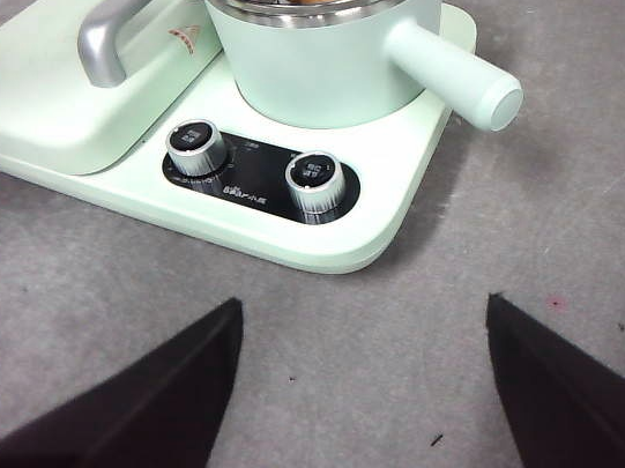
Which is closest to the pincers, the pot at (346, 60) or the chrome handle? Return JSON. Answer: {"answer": "pot"}
